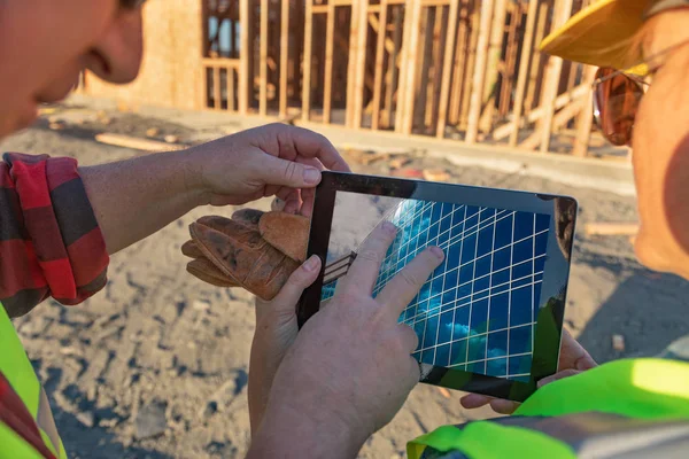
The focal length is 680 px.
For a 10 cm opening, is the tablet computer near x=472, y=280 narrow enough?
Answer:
No
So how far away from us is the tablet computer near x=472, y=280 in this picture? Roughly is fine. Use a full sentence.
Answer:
From the viewpoint of this photo, the tablet computer near x=472, y=280 is 62 cm away.
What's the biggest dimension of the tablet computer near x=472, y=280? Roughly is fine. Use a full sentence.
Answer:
The longest side of the tablet computer near x=472, y=280 is approximately 25 cm.
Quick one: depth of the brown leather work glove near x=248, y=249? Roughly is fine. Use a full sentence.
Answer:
The depth of the brown leather work glove near x=248, y=249 is 68 cm.
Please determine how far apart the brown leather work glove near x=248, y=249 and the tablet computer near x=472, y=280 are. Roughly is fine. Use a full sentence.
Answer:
Measured in 3D, the distance from the brown leather work glove near x=248, y=249 to the tablet computer near x=472, y=280 is 22 cm.
